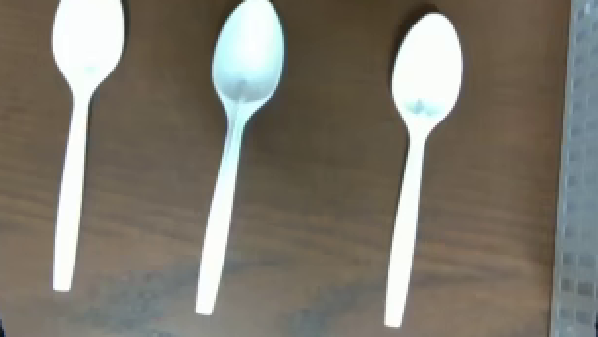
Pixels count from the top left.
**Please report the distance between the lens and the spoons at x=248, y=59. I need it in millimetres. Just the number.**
335

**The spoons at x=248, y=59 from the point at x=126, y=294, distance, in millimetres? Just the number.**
137

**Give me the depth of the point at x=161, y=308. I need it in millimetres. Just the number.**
335

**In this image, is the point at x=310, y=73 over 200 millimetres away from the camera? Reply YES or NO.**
YES

